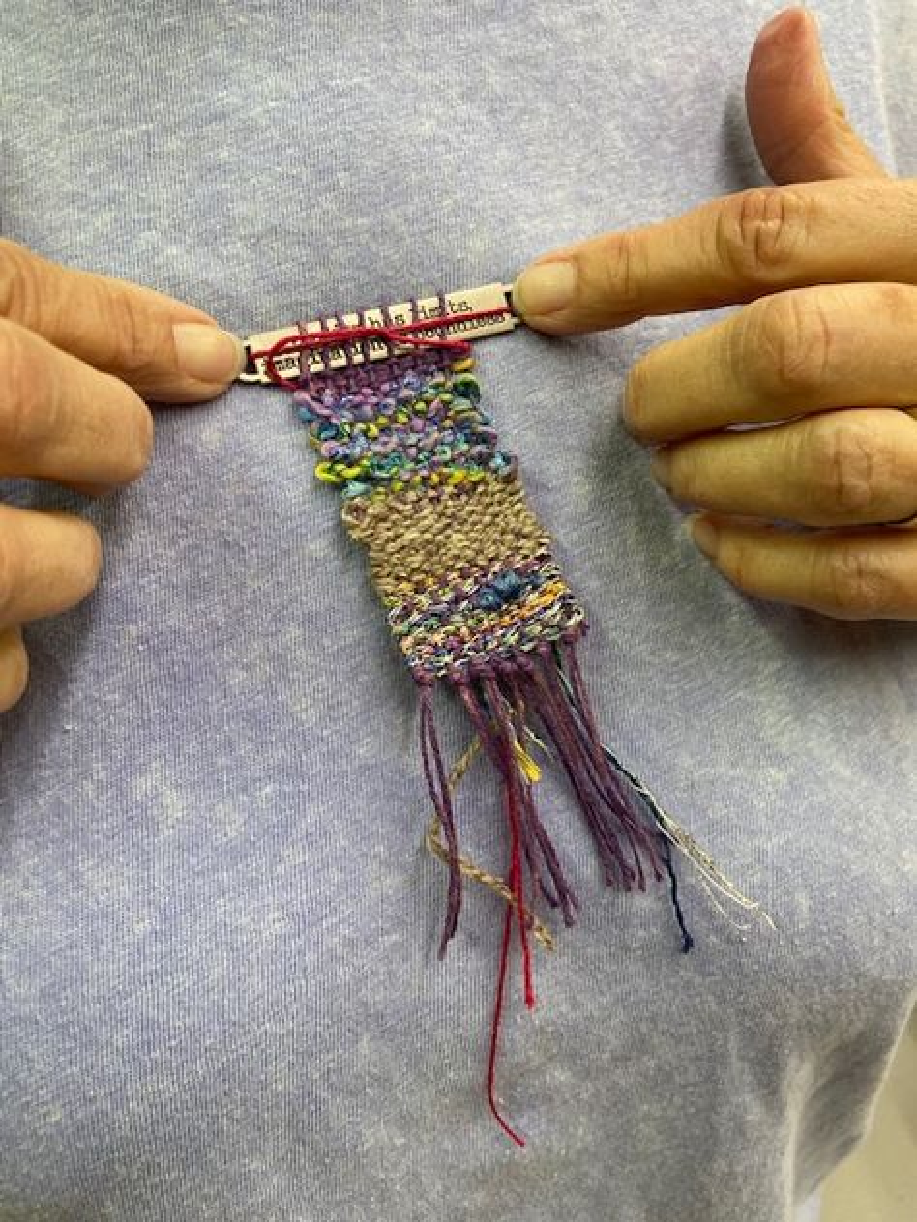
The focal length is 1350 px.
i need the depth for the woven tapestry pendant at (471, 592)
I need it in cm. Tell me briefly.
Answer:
It's roughly 21.0 centimetres from the lens.
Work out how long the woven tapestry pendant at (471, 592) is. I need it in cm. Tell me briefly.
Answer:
Around 13.2 centimetres, longest side.
